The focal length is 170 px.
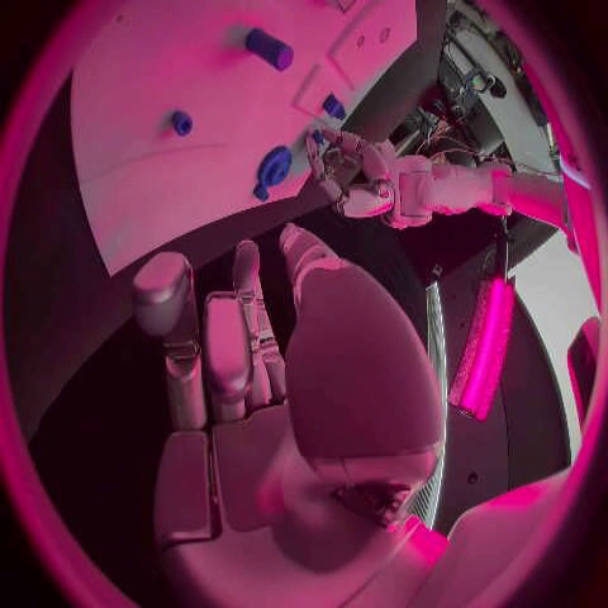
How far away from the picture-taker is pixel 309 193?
0.47 metres

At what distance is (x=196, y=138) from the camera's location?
11.2cm

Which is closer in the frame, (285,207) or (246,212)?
(246,212)

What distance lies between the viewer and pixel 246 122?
5.44 inches

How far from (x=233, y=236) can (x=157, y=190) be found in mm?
209

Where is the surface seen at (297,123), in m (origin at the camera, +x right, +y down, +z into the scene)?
(-0.004, -0.202, 0.192)

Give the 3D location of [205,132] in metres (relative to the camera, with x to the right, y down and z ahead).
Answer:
(-0.087, -0.125, 0.113)

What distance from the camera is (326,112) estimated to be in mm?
200

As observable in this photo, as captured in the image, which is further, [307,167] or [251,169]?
[307,167]

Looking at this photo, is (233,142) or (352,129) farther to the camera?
(352,129)

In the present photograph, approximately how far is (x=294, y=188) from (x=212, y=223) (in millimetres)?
213

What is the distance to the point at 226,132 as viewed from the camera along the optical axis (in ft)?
0.43

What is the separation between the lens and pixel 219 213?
23.1 cm

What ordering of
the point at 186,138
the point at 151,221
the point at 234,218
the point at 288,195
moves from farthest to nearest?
the point at 288,195, the point at 234,218, the point at 151,221, the point at 186,138

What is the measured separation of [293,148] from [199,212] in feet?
0.55

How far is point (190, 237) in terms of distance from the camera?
214 mm

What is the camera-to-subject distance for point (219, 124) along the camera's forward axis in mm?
118

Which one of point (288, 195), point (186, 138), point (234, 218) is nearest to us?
point (186, 138)

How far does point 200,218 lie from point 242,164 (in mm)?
82

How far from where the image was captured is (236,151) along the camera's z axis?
0.16m

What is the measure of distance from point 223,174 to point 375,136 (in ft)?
1.67

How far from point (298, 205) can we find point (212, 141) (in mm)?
377

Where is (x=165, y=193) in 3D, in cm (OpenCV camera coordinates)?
(-13.5, -8.7, 12.6)
